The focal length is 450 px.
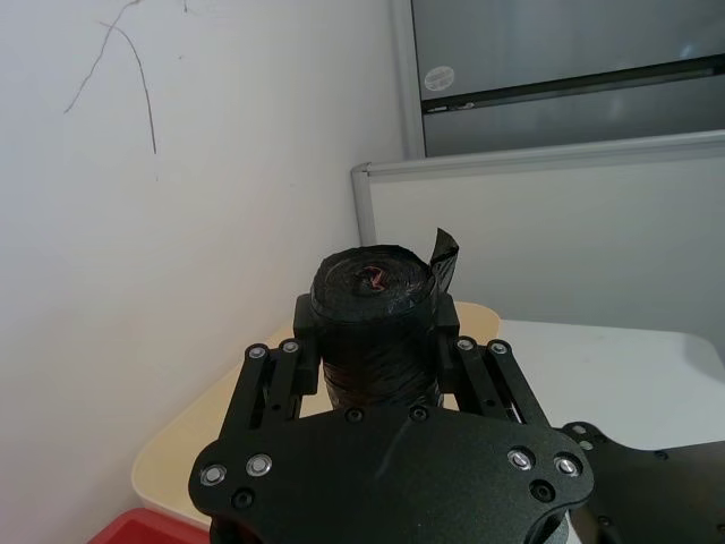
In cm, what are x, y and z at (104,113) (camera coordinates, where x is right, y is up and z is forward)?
(-20.4, 12.7, 35.0)

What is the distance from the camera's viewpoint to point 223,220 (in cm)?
48.3

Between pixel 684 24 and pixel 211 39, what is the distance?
2.230 feet

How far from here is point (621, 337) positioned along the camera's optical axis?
582mm

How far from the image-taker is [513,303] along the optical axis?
2.328 feet

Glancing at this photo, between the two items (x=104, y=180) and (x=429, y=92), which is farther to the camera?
(x=429, y=92)

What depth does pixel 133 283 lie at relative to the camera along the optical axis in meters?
0.40

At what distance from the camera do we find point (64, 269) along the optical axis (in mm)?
346

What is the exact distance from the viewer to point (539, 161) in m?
0.61

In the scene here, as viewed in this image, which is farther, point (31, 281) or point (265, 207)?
point (265, 207)

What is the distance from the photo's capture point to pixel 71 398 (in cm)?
36.1

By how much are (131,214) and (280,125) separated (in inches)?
9.03

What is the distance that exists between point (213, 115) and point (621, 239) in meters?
0.55

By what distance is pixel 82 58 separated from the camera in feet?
1.08

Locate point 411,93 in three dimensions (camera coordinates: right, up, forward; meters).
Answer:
(0.093, 0.335, 0.825)

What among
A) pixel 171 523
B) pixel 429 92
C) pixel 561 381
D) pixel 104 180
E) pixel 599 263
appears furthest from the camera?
pixel 429 92

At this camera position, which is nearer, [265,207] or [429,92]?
[265,207]

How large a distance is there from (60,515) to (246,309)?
0.26m

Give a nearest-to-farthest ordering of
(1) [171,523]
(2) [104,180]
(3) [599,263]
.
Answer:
1. (1) [171,523]
2. (2) [104,180]
3. (3) [599,263]

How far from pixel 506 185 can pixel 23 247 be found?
568 mm

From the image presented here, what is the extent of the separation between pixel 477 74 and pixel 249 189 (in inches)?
19.35

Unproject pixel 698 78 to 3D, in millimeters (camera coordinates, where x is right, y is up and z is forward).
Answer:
(515, 298, 674)

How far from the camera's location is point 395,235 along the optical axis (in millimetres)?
739
